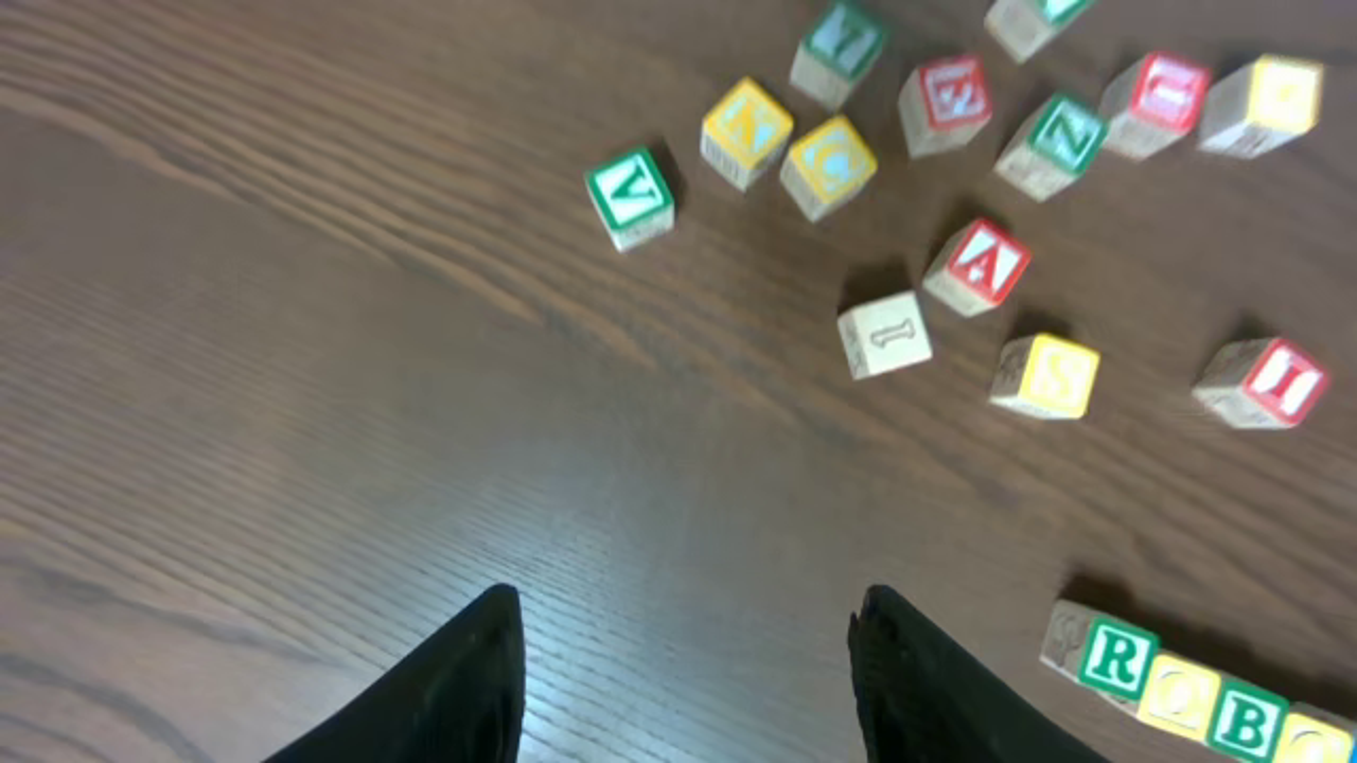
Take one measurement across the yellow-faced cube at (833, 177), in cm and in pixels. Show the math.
Real size ≈ 3.5 cm
Edges: (805, 136), (849, 201)
Size in pixels = √((849 - 805)² + (201 - 136)²) = 78 px
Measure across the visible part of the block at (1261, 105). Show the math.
Real size ≈ 4.6 cm
Edges: (1253, 158), (1269, 55)
Size in pixels = √((1269 - 1253)² + (158 - 55)²) = 104 px
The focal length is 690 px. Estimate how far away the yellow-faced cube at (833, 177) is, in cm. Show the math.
Depth = focal length × real size / size in pixels = 690 × 3.5 / 78 = 31.0 cm
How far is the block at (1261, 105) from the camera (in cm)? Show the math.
Depth = focal length × real size / size in pixels = 690 × 4.6 / 104 = 30.5 cm
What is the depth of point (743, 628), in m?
0.32
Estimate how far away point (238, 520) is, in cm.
31.8
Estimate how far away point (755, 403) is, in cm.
32.6
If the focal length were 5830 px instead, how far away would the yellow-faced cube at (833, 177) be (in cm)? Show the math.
Depth = focal length × real size / size in pixels = 5830 × 3.5 / 78 = 261.6 cm
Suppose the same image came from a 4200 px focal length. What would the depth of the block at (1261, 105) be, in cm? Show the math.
Depth = focal length × real size / size in pixels = 4200 × 4.6 / 104 = 185.8 cm
